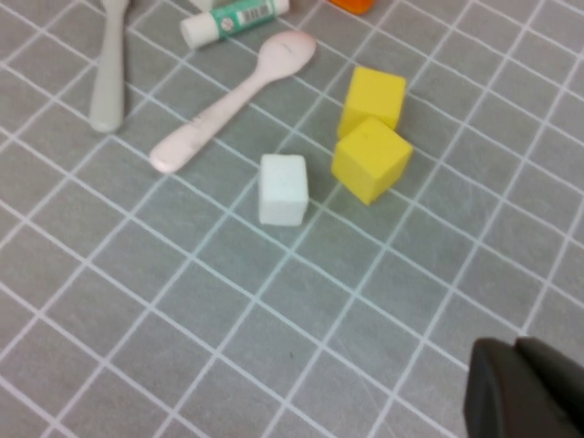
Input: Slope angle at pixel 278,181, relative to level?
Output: 2°.
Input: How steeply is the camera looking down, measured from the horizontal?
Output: 64°.
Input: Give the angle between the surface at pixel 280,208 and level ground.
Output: 90°.
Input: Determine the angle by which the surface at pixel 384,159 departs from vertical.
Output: 88°.
